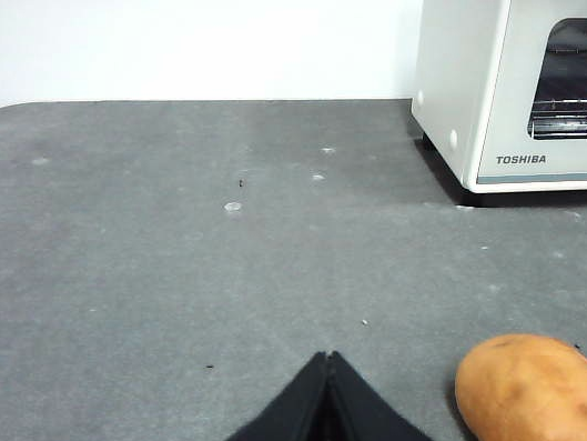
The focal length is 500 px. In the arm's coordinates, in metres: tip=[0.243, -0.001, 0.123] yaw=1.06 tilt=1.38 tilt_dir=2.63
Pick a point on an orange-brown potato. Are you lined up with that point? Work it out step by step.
Orange-brown potato: at (552, 410)
Spot straight below the gripper: below the image
Offset right in the image ≈ 0.086 m
Offset up in the image ≈ 0.048 m
Image right, in the arm's axes = (cos(yaw), sin(yaw)) = (cos(1.06), sin(1.06)) = (0.489, 0.872)
Image up, in the arm's axes = (-sin(yaw), cos(yaw)) = (-0.872, 0.489)
Move = offset right × image right + offset up × image up = 0.086 × (0.489, 0.872) + 0.048 × (-0.872, 0.489) = (0.000, 0.098) m
Target = tip + move = (0.243, -0.001) + (0.000, 0.098) = (0.243, 0.097) m
Distance to move = √(0.000² + 0.098²) = 0.098 m
Lined up (within 0.02 m)? 0.098 ≥ 0.02, so no
